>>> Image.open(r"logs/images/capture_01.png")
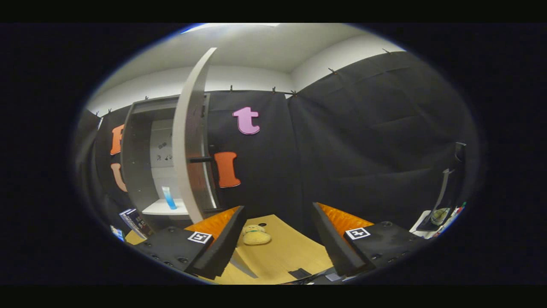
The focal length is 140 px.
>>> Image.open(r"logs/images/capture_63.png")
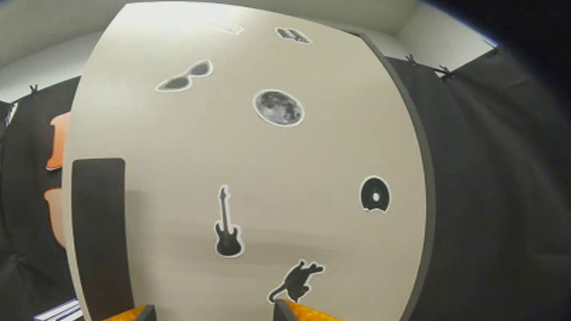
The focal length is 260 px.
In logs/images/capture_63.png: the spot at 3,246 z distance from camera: 17.3 inches
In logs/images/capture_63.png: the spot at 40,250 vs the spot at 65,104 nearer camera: the spot at 40,250
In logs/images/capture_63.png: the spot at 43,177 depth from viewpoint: 24.2 inches
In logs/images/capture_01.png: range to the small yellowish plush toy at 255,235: 24.2 inches
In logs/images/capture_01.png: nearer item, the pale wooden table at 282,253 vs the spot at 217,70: the pale wooden table at 282,253
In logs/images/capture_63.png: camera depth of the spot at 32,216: 21.7 inches
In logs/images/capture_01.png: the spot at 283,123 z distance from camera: 39.9 inches
